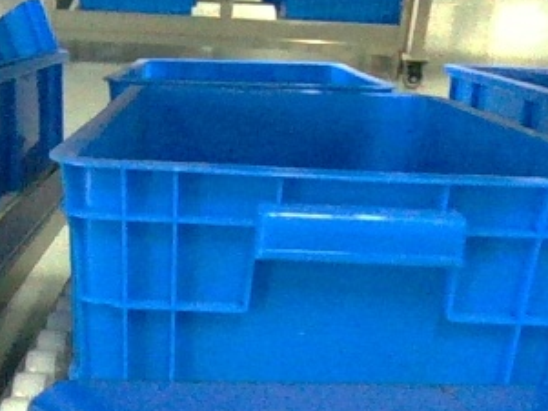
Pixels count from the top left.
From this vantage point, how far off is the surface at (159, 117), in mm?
about 773 millimetres
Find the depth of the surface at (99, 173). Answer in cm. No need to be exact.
about 37 centimetres
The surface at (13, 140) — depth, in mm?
about 886 millimetres
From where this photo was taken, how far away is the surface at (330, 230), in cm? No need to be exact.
about 37 centimetres
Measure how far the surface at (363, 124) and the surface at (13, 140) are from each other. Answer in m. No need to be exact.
about 0.42 metres
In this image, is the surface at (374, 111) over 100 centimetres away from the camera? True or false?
false
